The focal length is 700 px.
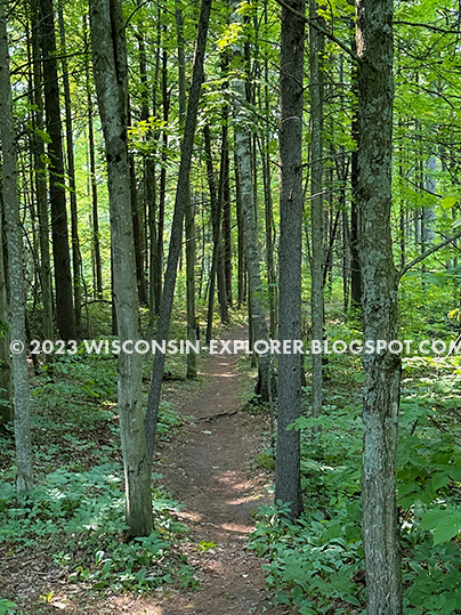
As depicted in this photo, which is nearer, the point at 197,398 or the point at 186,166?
the point at 186,166

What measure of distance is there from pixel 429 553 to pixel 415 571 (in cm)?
16

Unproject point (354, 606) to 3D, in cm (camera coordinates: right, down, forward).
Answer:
(93, 225, 512)

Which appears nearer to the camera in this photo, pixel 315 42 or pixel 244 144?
pixel 315 42

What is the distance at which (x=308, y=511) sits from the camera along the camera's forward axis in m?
7.41

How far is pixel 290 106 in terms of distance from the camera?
7.46 m

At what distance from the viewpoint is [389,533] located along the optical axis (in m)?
4.06

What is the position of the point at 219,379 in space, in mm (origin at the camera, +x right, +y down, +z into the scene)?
(-281, 1919, 18347)

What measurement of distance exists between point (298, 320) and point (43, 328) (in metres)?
10.2

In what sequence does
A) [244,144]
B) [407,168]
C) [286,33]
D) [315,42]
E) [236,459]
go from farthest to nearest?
[407,168], [244,144], [236,459], [315,42], [286,33]

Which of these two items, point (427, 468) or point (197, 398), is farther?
point (197, 398)

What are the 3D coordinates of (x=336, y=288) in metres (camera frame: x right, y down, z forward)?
(6.14, -1.06, 40.69)

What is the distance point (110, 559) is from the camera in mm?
6601

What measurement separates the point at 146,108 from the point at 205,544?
44.7 feet

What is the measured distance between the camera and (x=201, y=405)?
15.0 m

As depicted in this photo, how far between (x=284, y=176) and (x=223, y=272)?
72.4 ft

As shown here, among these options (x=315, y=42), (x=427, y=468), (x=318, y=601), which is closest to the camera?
(x=427, y=468)

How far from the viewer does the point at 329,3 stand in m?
5.94

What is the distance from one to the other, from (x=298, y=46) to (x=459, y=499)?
15.7 feet

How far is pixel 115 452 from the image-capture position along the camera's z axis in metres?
10.2

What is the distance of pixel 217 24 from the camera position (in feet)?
53.2

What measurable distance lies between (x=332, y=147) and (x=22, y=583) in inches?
328

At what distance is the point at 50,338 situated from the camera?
15.8 m
